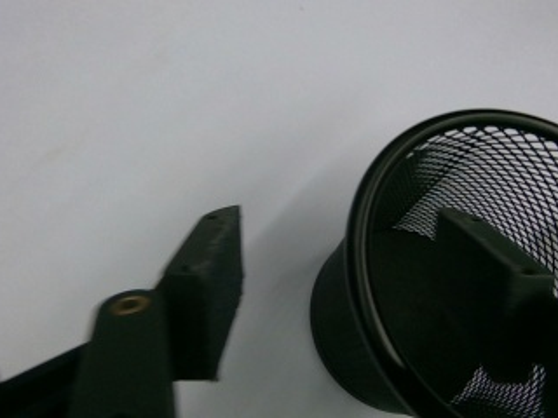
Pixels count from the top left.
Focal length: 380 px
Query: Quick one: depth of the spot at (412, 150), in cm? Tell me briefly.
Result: The range from the camera to the spot at (412, 150) is 10.6 cm.
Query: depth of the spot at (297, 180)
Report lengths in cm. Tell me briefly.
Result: The range from the camera to the spot at (297, 180) is 20.4 cm.
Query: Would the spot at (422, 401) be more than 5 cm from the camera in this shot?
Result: Yes
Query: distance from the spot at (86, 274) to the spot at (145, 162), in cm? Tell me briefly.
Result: The spot at (86, 274) and the spot at (145, 162) are 6.2 cm apart.
